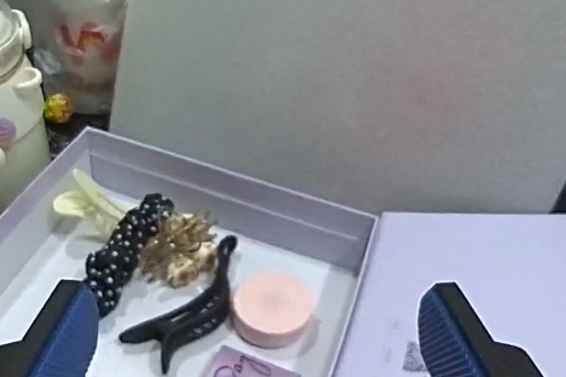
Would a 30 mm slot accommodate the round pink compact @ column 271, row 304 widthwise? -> No.
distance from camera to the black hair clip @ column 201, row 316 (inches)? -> 12.8 in.
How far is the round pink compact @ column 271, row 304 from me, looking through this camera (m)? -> 0.336 m.
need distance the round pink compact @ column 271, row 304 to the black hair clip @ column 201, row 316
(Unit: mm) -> 44 mm.
